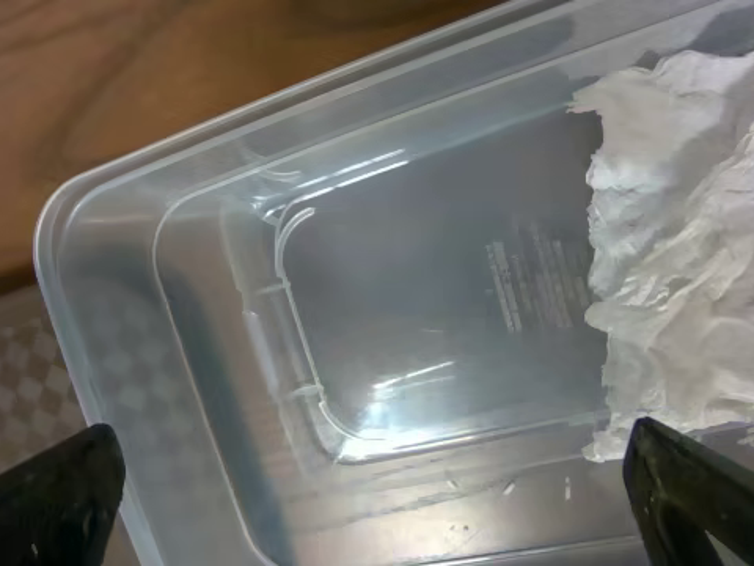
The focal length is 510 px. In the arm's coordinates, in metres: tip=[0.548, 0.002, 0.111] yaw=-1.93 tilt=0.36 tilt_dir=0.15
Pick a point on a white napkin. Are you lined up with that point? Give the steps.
White napkin: pixel (715, 236)
Going straight down, the gripper lands at: (416, 335)
Offset right in the picture ≈ 0.092 m
Offset up in the picture ≈ 0.043 m
Picture right, in the arm's axes = (cos(yaw), sin(yaw)) = (cos(-1.93), sin(-1.93)) = (-0.352, -0.936)
Picture up, in the arm's axes = (-sin(yaw), cos(yaw)) = (0.936, -0.352)
Move = offset right × picture right + offset up × picture up = 0.092 × (-0.352, -0.936) + 0.043 × (0.936, -0.352) = (0.008, -0.101) m
Target = tip + move = (0.548, 0.002) + (0.008, -0.101) = (0.556, -0.099) m
Length of the move = √(0.008² + (-0.101)²) = 0.101 m
Lined up (within 0.02 m)? 0.101 ≥ 0.02, so no
